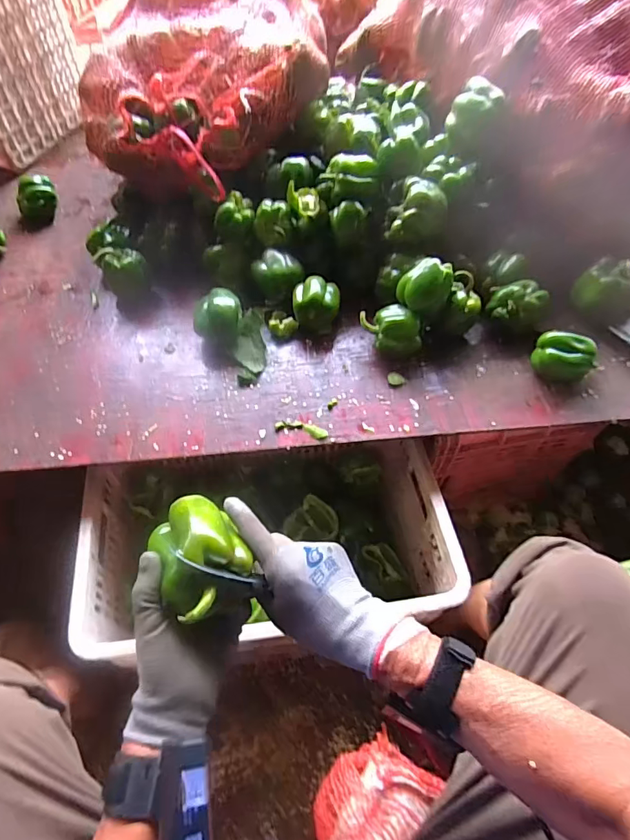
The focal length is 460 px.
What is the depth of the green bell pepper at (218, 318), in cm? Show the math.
Opposite edges: (219, 287), (218, 342)
Real size ≈ 8.9 cm
Size in the image = √((219 − 218)² + (342 − 287)²) = 55 px
Distance from the camera = focal length × real size / size in the image = 460 × 8.9 / 55 = 74.4 cm
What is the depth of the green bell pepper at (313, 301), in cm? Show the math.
Opposite edges: (316, 275), (316, 335)
Real size ≈ 9.7 cm
Size in the image = 335 − 275 = 60 px
Distance from the camera = focal length × real size / size in the image = 460 × 9.7 / 60 = 74.4 cm
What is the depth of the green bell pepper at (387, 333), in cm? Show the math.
Opposite edges: (360, 324), (421, 324)
Real size ≈ 9.5 cm
Size in the image = 421 − 360 = 61 px
Distance from the camera = focal length × real size / size in the image = 460 × 9.5 / 61 = 71.6 cm
